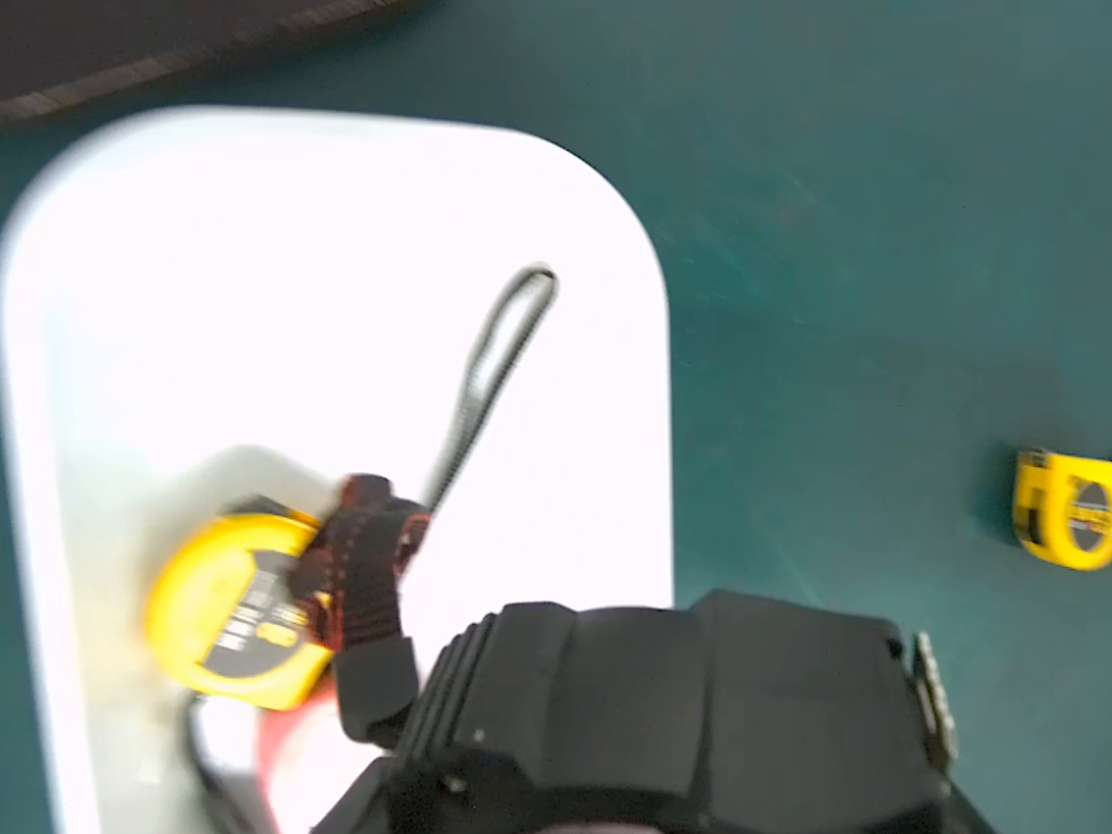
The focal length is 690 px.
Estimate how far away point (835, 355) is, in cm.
30.9
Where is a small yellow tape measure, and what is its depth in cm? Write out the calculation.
Pixel: (1073, 493)
Edges: (1101, 568), (1106, 460)
Size in the image = √((1106 - 1101)² + (568 - 460)²) = 108 px
Real size ≈ 5.2 cm
Depth = focal length × real size / size in the image = 690 × 5.2 / 108 = 33.2 cm
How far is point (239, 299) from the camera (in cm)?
22.3
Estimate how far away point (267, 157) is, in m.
0.184
